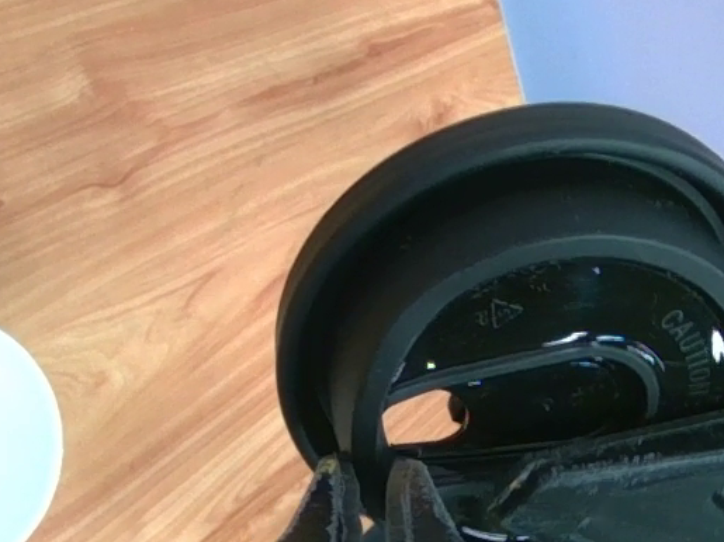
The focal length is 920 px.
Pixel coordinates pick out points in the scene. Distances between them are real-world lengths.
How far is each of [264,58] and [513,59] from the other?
0.242m

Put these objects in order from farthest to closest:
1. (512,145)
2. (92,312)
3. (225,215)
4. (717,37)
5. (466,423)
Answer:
1. (717,37)
2. (225,215)
3. (92,312)
4. (466,423)
5. (512,145)

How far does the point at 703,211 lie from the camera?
0.141 meters

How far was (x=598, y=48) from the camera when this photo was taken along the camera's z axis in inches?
27.09

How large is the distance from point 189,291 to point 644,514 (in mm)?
345

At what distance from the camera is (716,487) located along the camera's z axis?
0.143 meters

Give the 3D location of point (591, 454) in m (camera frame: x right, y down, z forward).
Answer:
(0.036, 0.029, 0.142)

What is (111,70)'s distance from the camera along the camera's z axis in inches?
17.16

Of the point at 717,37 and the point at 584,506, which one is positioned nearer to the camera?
the point at 584,506

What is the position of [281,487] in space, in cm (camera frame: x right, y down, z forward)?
(-4.4, 12.1, 49.9)

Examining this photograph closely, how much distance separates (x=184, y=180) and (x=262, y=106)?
69 mm

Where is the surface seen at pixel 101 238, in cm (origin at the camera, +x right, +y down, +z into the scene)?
(-12.0, -1.4, 42.7)

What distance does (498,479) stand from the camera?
15.1cm

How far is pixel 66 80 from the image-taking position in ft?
1.373

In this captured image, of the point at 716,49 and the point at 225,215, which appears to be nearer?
the point at 225,215

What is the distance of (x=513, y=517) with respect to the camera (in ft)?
0.461

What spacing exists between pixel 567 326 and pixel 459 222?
0.98 inches

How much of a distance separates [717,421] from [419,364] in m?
0.050

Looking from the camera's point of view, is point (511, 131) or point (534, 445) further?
point (534, 445)

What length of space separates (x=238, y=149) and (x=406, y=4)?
0.578 ft

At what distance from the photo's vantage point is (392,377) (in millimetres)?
138

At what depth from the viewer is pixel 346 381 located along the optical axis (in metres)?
0.144

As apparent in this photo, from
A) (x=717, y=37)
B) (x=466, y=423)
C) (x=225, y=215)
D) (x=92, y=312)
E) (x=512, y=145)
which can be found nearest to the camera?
(x=512, y=145)
